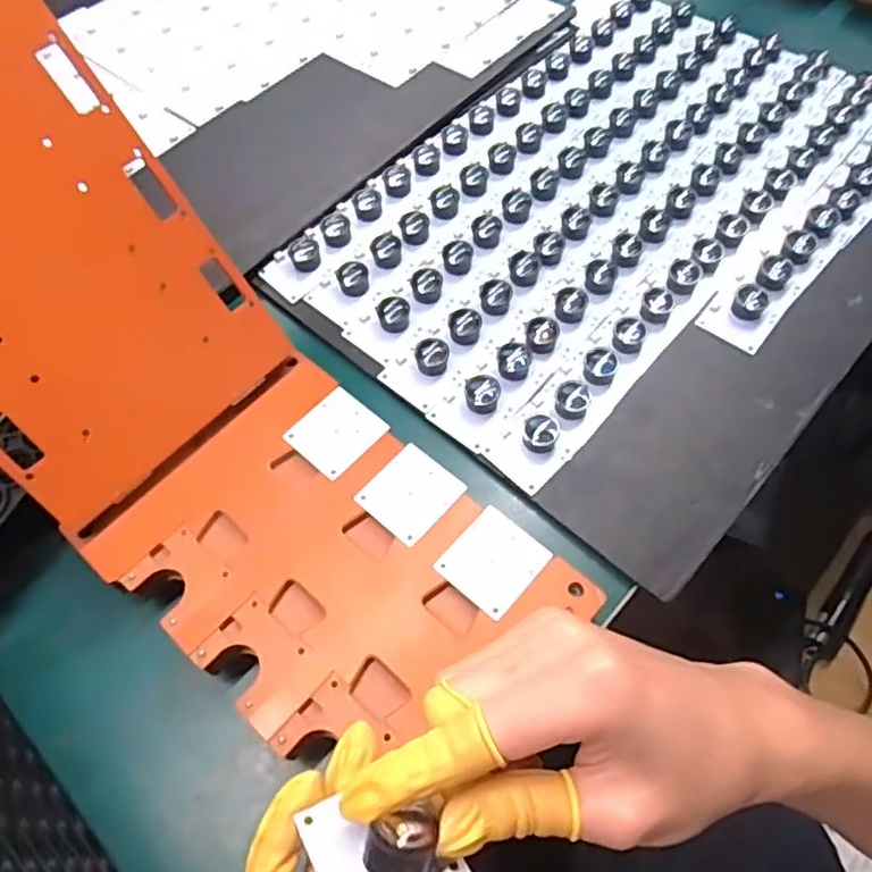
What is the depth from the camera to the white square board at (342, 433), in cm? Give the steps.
Edges: (306, 460), (364, 405)
Physical span across the line of sight ≈ 4.7 cm
Span in the image = √((364 - 306)² + (460 - 405)²) = 80 px
Focal length ≈ 690 px
Distance = focal length · physical span / span in the image = 690 · 4.7 / 80 = 40.5 cm
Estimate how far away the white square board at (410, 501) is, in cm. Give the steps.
Edges: (439, 464), (382, 525)
Physical span across the line of sight ≈ 4.7 cm
Span in the image = √((439 - 382)² + (525 - 464)²) = 83 px
Distance = focal length · physical span / span in the image = 690 · 4.7 / 83 = 39.1 cm
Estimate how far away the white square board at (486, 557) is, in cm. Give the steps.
Edges: (521, 528), (463, 596)
Physical span across the line of sight ≈ 4.7 cm
Span in the image = √((521 - 463)² + (596 - 528)²) = 89 px
Distance = focal length · physical span / span in the image = 690 · 4.7 / 89 = 36.4 cm
